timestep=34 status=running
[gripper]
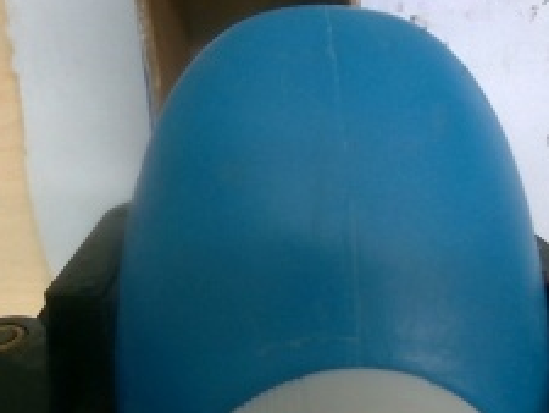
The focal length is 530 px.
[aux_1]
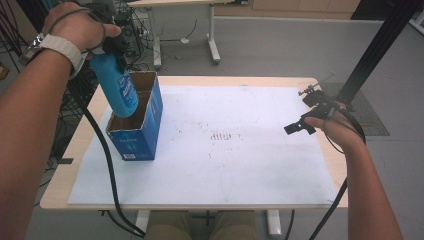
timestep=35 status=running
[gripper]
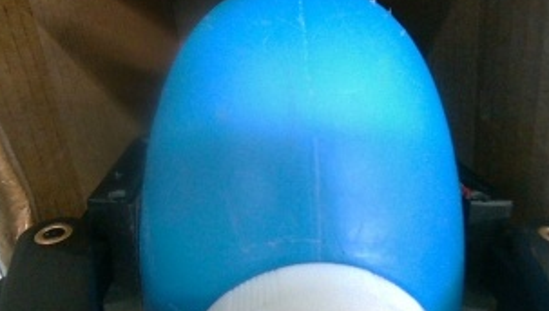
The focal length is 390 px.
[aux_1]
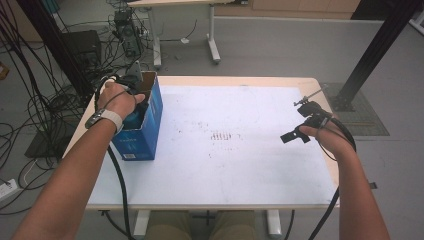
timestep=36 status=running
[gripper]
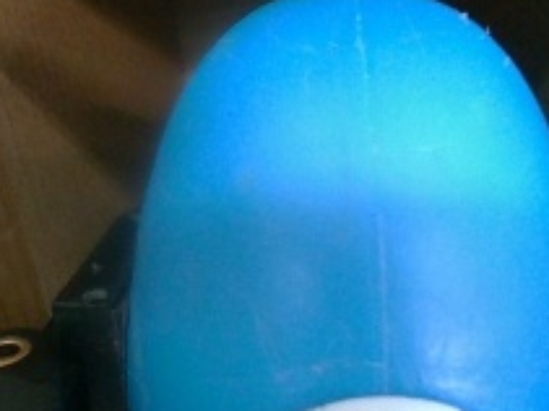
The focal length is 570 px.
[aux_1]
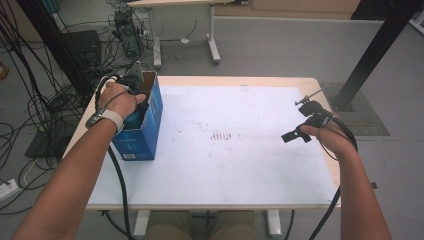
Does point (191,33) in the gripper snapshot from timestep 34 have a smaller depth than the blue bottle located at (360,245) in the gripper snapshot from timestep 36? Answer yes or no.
No

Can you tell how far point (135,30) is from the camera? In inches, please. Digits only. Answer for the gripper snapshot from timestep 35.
5.5

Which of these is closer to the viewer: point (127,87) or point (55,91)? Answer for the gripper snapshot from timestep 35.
point (55,91)

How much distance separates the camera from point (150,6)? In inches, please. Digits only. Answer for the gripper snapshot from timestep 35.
6.4

